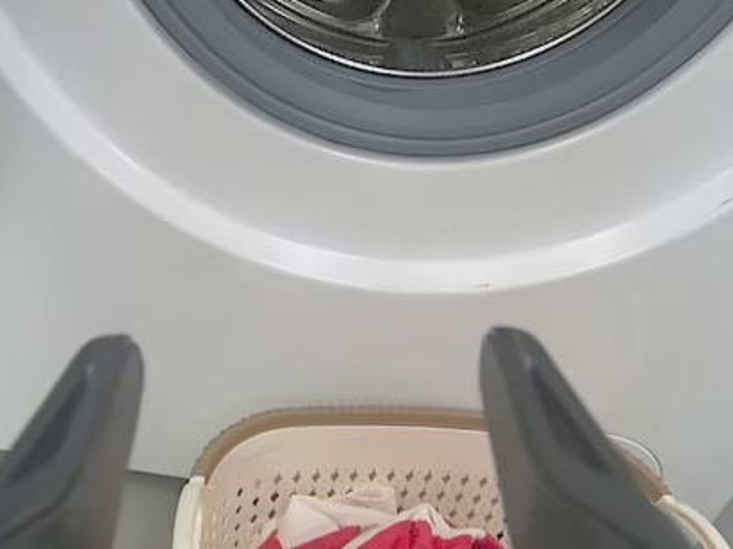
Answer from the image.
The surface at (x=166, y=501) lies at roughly 58.2 cm from the camera.
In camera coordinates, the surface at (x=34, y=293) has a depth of 48.3 cm.
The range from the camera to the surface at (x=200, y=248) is 46.0 cm.
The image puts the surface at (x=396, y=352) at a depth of 50.1 cm.
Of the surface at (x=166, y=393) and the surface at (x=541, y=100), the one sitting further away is the surface at (x=166, y=393).
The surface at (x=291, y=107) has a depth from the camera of 43.3 cm.
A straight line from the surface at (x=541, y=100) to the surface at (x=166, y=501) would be 35.6 cm long.
